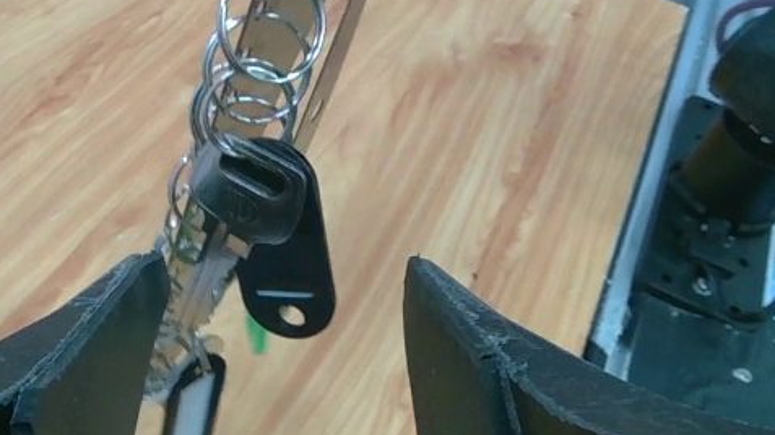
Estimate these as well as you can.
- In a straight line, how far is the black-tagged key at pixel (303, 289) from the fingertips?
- Looks like 8 millimeters.
